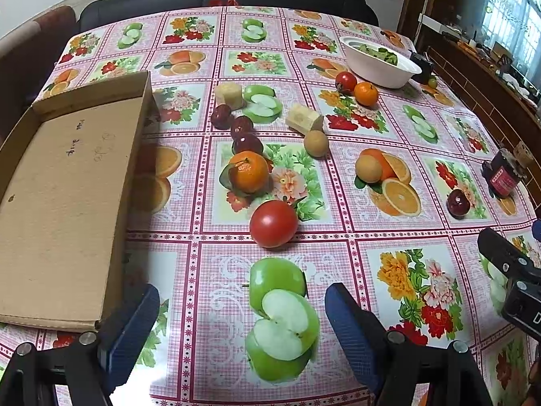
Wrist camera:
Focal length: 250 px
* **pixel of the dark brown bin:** Not found
